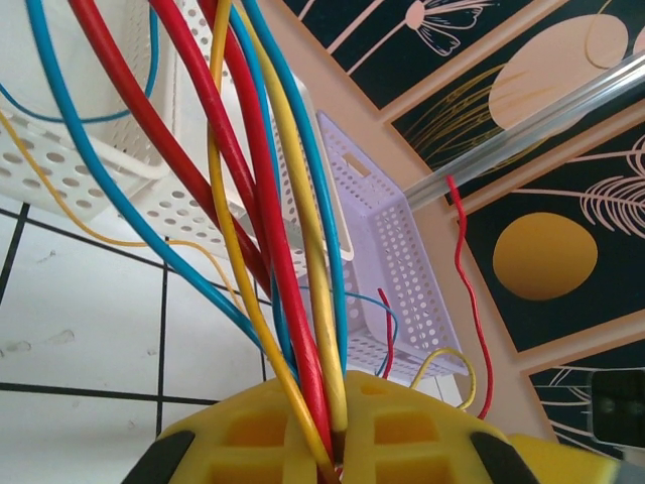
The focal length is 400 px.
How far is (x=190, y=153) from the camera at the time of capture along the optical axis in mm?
403

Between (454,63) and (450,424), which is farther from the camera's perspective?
(454,63)

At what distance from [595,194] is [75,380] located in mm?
856

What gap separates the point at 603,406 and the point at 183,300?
0.951 feet

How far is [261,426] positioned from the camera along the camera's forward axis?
0.237ft

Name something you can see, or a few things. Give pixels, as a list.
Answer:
- cables (264, 232)

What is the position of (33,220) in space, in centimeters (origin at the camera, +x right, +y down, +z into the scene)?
(-17.9, -1.5, 24.7)

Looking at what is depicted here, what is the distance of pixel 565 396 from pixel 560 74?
589 mm

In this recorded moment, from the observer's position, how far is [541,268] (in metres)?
0.758

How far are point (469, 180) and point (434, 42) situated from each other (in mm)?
353

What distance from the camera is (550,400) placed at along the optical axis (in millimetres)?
677

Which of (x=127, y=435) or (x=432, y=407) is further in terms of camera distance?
(x=127, y=435)

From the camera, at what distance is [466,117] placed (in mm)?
803

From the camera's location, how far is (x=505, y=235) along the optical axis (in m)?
0.821

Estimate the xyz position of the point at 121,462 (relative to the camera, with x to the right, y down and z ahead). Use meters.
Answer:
(-0.112, 0.123, 0.222)

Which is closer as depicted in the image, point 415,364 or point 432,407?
point 432,407

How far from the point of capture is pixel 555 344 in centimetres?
70.1

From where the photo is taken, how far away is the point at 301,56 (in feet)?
2.056
